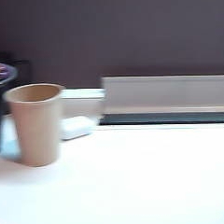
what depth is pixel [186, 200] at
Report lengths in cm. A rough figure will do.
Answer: Maybe 47 centimetres.
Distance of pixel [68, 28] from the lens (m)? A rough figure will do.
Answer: It's about 0.76 metres away.
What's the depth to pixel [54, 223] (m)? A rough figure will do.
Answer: Somewhere near 0.45 metres.
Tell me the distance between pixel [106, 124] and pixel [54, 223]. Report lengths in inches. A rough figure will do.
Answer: Estimated: 10 inches.
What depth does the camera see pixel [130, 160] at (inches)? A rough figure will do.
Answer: Around 22 inches.
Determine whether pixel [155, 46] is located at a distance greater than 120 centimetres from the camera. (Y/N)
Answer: N
